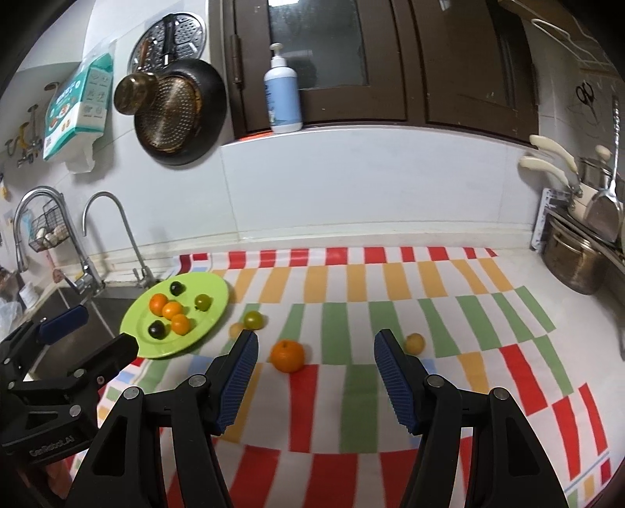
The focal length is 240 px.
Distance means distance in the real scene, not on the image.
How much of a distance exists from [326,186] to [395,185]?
13.0cm

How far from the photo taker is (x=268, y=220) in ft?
1.551

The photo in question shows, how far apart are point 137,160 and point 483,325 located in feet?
2.419

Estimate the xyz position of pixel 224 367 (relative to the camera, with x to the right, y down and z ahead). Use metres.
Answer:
(-0.036, 0.038, 0.084)

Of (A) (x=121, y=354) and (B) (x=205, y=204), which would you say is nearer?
(A) (x=121, y=354)

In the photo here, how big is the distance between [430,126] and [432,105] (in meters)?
0.047

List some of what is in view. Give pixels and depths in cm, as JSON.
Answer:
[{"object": "striped desk cloth", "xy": [391, 313], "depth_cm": 33.1}, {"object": "loose orange", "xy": [288, 355], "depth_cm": 24.8}]

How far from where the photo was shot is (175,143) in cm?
34.8

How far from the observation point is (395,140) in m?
0.371

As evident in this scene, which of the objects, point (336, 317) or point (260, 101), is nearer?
point (336, 317)

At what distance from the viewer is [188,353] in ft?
0.957

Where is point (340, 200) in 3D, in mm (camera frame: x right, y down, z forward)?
(46, -129, 443)

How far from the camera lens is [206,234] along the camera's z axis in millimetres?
497

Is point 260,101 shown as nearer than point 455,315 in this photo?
No

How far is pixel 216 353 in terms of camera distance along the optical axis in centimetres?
29.3

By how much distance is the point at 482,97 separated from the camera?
33.5 centimetres

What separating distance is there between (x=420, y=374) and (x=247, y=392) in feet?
0.738

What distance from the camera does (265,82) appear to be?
33.5cm
